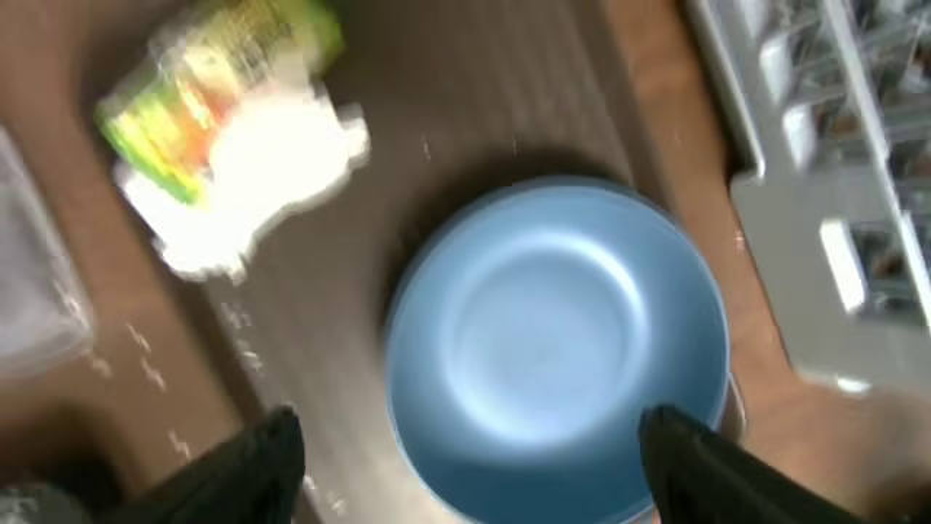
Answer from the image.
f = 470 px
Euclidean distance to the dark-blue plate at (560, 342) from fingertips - 8.9 inches
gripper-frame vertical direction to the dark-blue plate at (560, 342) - down
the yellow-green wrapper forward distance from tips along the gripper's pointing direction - 7.7 inches
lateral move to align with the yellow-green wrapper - 5.2 inches left
